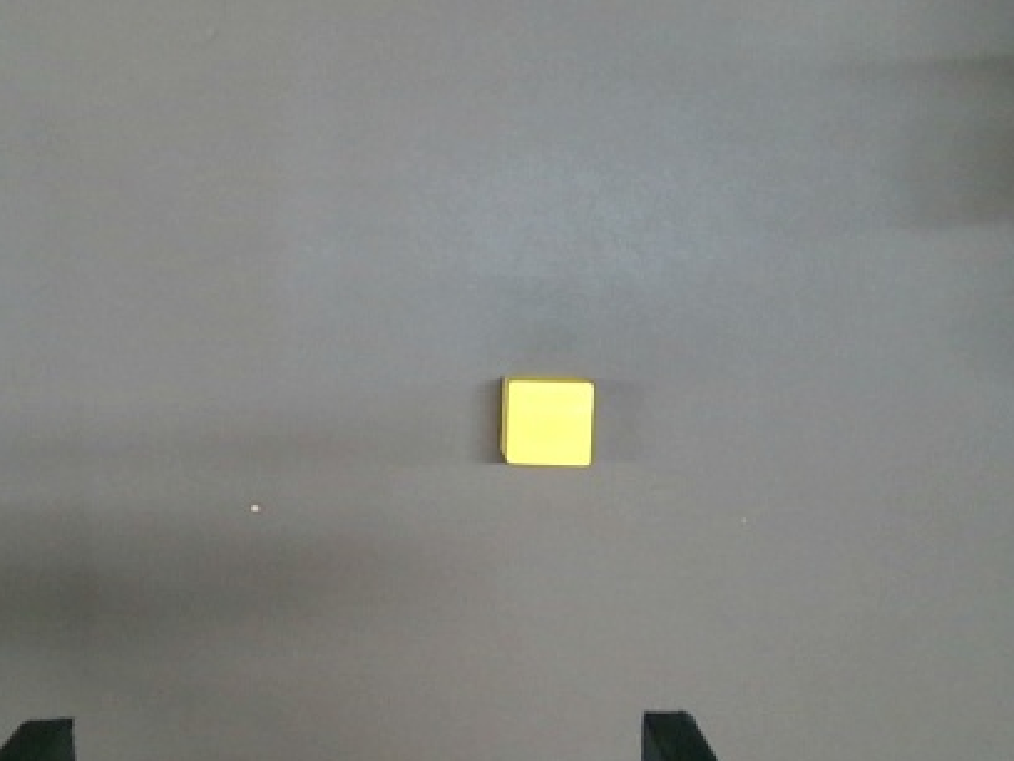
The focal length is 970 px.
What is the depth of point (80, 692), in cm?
62.6
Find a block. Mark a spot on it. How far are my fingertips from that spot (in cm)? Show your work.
Where the fingertips would meet: at (360, 732), depth ≈ 16.4 cm
Block: at (548, 419), depth ≈ 56.0 cm
Ahead = object depth - fingertip depth = 56.0 - 16.4 = 39.6 cm
Right of the fingertips ≈ 8.3 cm
Down from the fingertips ≈ -3.8 cm
Straight-line distance = √(ahead² + right² + down²) = √(39.6² + 8.3² + (-3.8)²) = 40.6 cm
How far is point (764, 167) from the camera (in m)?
0.593
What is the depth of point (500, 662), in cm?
62.0
